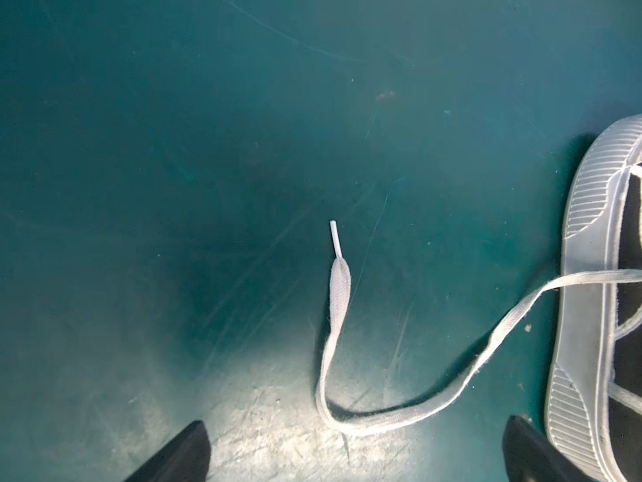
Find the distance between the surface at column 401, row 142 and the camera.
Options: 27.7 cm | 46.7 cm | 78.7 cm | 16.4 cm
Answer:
16.4 cm
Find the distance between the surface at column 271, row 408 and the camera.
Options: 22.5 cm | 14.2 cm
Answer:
14.2 cm
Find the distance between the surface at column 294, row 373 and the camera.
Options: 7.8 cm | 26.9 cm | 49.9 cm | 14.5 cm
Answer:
14.5 cm
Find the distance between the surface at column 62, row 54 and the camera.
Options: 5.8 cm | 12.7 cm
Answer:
12.7 cm
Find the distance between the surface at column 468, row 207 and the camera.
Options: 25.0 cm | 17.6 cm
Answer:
17.6 cm
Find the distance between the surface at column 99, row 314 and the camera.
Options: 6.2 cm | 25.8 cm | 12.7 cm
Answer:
12.7 cm
